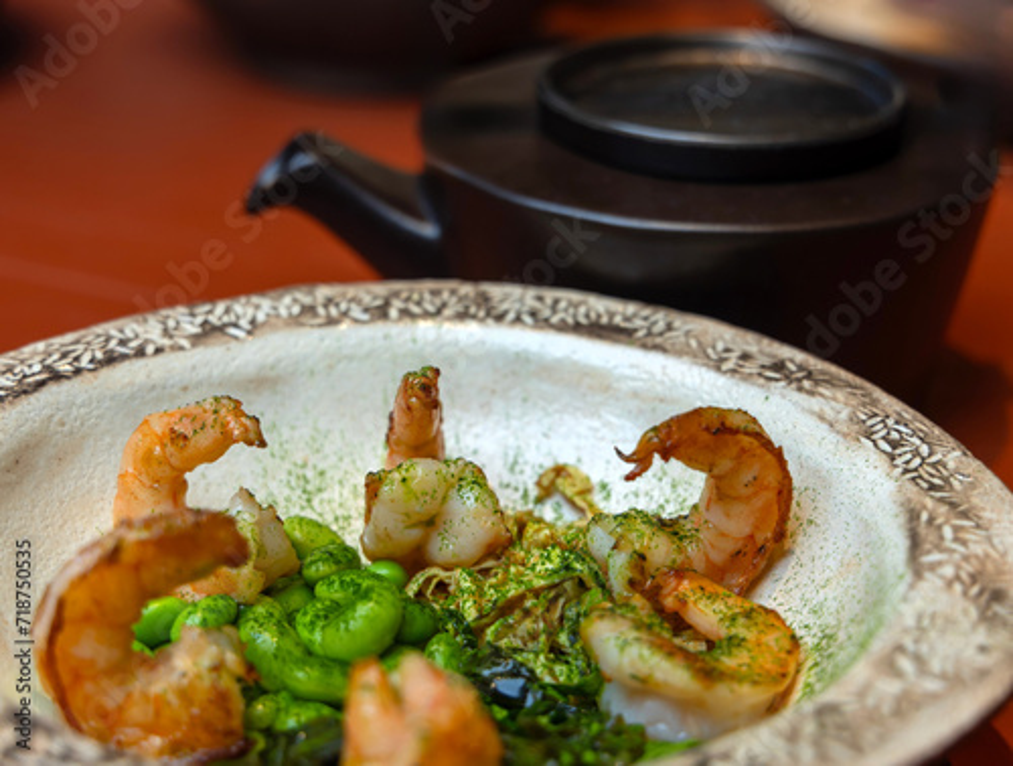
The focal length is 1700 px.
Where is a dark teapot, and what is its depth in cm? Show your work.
Position in the image: (685, 191)
Opposite edges: (272, 161), (983, 209)
Size in pixels = √((983 - 272)² + (209 - 161)²) = 713 px
True size ≈ 17.7 cm
Depth = focal length · true size / size in pixels = 1700 · 17.7 / 713 = 42.2 cm
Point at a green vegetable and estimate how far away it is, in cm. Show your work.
Position in the image: (288, 655)
Opposite edges: (242, 615), (339, 702)
Size in pixels = √((339 - 242)² + (702 - 615)²) = 130 px
True size ≈ 2.5 cm
Depth = focal length · true size / size in pixels = 1700 · 2.5 / 130 = 32.7 cm
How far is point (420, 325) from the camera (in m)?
0.401
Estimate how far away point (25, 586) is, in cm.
34.7
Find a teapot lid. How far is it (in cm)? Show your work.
Position in the image: (724, 106)
Opposite edges: (537, 94), (902, 114)
Size in pixels = √((902 - 537)² + (114 - 94)²) = 366 px
True size ≈ 9.6 cm
Depth = focal length · true size / size in pixels = 1700 · 9.6 / 366 = 44.6 cm
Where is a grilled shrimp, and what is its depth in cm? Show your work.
Position in the image: (687, 663)
Opposite edges: (584, 641), (797, 667)
Size in pixels = √((797 - 584)² + (667 - 641)²) = 215 px
True size ≈ 4.0 cm
Depth = focal length · true size / size in pixels = 1700 · 4.0 / 215 = 31.6 cm
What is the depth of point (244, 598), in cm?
34.6
